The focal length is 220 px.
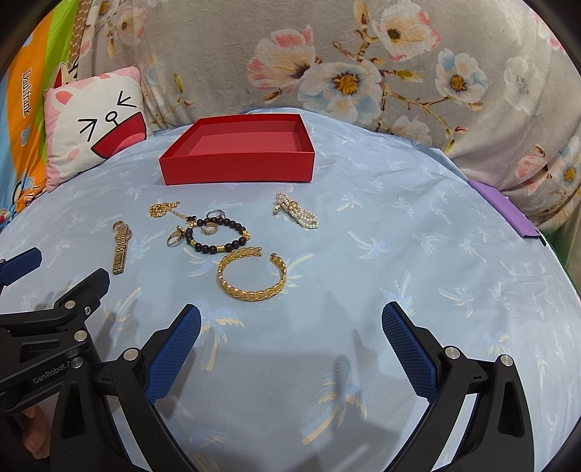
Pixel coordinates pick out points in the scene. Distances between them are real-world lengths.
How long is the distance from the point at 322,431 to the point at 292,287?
116mm

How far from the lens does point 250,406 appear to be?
0.108 metres

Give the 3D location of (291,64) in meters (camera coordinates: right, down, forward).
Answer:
(-0.002, -0.450, 0.429)

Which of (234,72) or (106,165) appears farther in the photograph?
(234,72)

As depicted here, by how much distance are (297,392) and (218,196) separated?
0.847 ft

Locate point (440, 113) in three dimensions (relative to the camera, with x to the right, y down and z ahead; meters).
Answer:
(0.400, -0.354, 0.430)

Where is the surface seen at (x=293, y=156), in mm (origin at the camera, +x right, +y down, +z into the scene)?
(2, -126, 305)

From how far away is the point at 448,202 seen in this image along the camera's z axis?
36.1cm

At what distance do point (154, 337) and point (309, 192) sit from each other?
28.3 cm

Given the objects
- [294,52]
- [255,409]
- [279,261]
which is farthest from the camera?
[294,52]

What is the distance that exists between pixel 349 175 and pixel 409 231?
0.540ft

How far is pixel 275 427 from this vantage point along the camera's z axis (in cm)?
9.9

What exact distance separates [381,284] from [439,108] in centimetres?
55.8

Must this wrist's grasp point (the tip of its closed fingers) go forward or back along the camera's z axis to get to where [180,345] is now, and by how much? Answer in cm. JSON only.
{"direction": "back", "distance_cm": 4.3}

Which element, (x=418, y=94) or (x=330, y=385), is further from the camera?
(x=418, y=94)

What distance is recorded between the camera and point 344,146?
455mm

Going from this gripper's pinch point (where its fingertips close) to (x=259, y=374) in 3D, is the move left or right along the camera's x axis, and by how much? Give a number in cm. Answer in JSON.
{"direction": "left", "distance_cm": 2.2}

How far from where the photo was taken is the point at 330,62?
415 millimetres

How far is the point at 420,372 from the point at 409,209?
287 millimetres

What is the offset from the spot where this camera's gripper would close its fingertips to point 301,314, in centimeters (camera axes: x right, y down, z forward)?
(0.6, 1.7, 3.6)

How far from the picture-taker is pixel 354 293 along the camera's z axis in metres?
0.184

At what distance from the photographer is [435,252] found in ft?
0.767

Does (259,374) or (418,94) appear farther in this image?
(418,94)

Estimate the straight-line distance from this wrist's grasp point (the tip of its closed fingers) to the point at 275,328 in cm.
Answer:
3.7

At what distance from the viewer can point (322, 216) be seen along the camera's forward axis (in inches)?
10.76

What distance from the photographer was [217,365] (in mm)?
127

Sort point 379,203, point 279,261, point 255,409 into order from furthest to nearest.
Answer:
1. point 379,203
2. point 279,261
3. point 255,409
